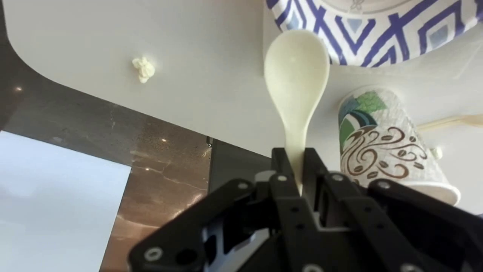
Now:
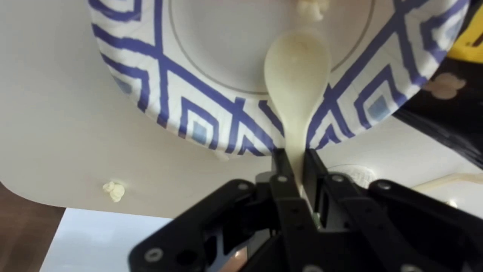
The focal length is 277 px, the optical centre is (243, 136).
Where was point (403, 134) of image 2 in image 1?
[443, 60]
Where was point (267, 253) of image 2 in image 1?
on the gripper
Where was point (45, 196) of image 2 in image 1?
[59, 70]
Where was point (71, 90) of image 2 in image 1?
out of view
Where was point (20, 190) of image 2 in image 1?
[32, 56]
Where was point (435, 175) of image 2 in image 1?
[443, 113]
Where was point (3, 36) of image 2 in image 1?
out of view
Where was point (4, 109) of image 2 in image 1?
out of view
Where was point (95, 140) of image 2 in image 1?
out of view
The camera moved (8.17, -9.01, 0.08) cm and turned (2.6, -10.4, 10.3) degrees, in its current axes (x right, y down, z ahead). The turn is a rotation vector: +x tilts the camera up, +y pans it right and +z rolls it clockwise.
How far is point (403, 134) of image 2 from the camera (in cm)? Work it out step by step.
Match in image 1: (443, 60)
Lens distortion: small
Without the rotation = (443, 60) rotated by (-2.6, 10.4, -10.3) degrees = (508, 18)
Shift in y = 18 - 134 = -116 px
Pixels from centre = 18 - 136 = -118 px
Depth = (focal length * move down - pixels from centre * move ahead) / shift = (277 * (-9.01) - (-118) * 0.08) / (-116) = (-2495.77 - (-9.44)) / (-116) = -2486.33 / (-116) = 21.4 cm
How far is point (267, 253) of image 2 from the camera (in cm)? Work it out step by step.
Match in image 1: it moves with the camera, so can't triangulate
Depth ~ 8.6 cm
